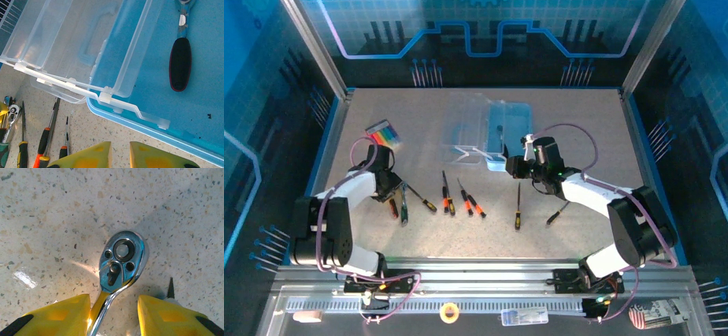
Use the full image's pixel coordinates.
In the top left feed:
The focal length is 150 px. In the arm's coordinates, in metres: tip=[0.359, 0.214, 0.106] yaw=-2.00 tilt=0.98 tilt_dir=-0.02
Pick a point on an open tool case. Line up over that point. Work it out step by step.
Open tool case: at (209, 88)
Where the gripper would land: (163, 152)
Offset right in the image ~ 0.059 m
Offset up in the image ~ 0.062 m
Image right, in the arm's axes = (cos(yaw), sin(yaw)) = (cos(-2.00), sin(-2.00)) = (-0.416, -0.909)
Image up, in the arm's axes = (-sin(yaw), cos(yaw)) = (0.909, -0.416)
Move = offset right * image right + offset up * image up = 0.059 * (-0.416, -0.909) + 0.062 * (0.909, -0.416) = (0.032, -0.079) m
Goal = tip + move = (0.359, 0.214) + (0.032, -0.079) = (0.391, 0.135) m
Distance to move = sqrt(0.032**2 + (-0.079)**2) = 0.085 m
Already lined up (within 0.02 m)? 0.085 >= 0.02, so no
